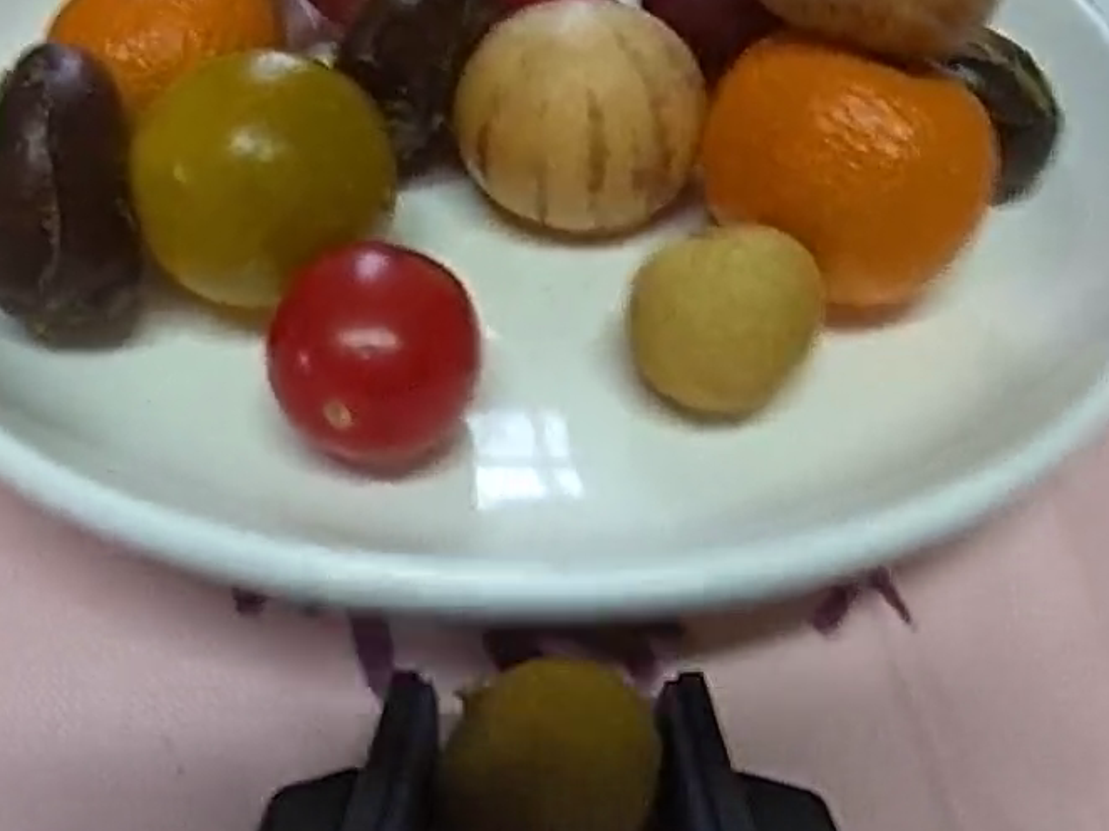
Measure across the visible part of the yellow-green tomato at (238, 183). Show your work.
True span ≈ 3.9 cm
Edges: (146, 252), (363, 91)
Span in pixels = sqrt((363 - 146)^2 + (252 - 91)^2) = 270 px
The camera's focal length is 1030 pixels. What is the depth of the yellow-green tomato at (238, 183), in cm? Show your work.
Distance = focal length * true span / span in pixels = 1030 * 3.9 / 270 = 14.9 cm
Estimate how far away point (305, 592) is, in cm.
10.2
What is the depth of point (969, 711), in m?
0.132
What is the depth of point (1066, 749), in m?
0.129
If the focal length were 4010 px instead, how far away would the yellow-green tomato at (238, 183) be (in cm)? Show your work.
Distance = focal length * true span / span in pixels = 4010 * 3.9 / 270 = 57.9 cm
